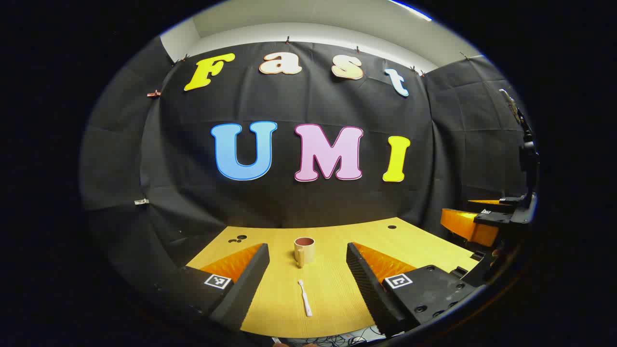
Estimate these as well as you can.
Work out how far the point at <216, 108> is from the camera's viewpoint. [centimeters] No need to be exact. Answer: 61 centimeters
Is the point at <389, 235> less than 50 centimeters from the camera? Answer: nope
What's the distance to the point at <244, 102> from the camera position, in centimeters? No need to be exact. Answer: 63 centimeters
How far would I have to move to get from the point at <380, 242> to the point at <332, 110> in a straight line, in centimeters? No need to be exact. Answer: 76 centimeters
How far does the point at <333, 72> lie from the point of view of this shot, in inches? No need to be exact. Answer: 26 inches
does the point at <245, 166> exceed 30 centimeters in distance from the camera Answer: yep
